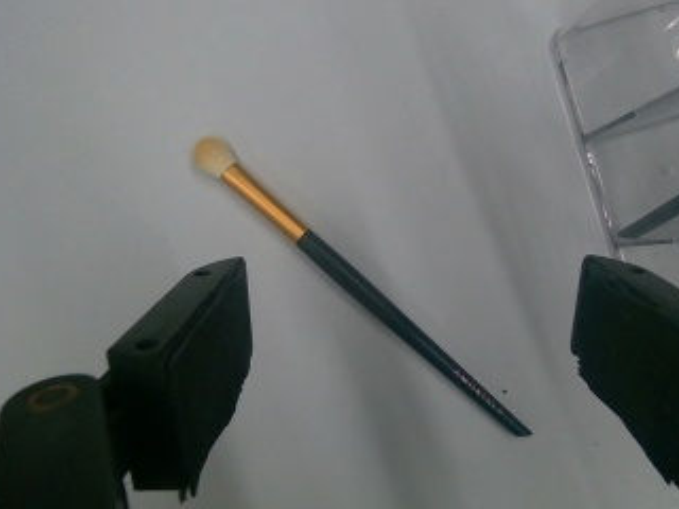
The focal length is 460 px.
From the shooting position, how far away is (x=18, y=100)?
6.59 inches

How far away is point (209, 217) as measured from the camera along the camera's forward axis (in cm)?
16.7

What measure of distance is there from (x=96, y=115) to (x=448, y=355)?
15.1cm

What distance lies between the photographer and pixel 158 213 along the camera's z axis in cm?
16.7

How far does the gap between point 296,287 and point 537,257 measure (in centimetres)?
9.0

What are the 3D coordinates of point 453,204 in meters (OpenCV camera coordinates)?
(0.042, -0.018, 0.167)

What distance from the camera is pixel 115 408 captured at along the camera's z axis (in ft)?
0.217

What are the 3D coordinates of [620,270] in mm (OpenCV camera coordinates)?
(53, 3, 83)

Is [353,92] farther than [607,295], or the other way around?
[353,92]

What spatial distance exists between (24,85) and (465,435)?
0.655ft

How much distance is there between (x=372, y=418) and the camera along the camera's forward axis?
166 mm

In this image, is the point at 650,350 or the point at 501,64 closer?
the point at 650,350

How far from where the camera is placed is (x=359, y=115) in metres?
0.167

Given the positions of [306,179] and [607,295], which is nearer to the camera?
[607,295]

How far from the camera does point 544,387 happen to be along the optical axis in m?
0.166

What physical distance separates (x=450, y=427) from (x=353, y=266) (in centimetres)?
6.9

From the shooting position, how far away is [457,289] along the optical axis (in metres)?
0.166
